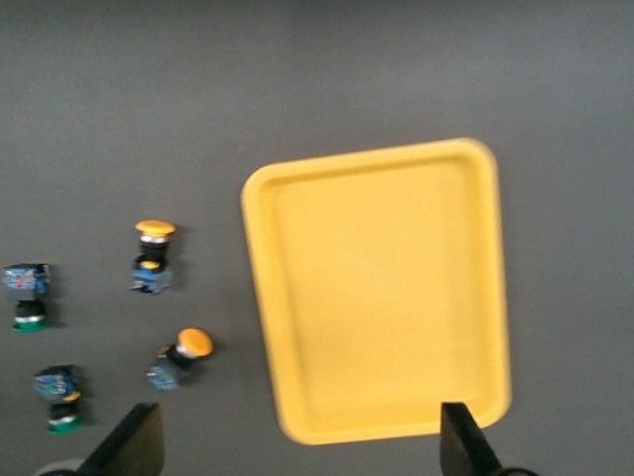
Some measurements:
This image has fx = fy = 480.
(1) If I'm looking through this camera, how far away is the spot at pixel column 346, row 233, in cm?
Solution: Roughly 54.0 centimeters.
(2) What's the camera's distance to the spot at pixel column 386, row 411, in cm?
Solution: Roughly 57.3 centimeters.
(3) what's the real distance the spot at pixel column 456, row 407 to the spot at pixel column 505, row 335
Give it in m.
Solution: Roughly 0.455 meters.
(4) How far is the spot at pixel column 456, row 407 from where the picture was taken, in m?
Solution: Roughly 0.142 meters.
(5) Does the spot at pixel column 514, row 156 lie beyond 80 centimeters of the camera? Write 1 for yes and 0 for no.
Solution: 0
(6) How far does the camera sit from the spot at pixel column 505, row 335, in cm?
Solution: Roughly 55.5 centimeters.
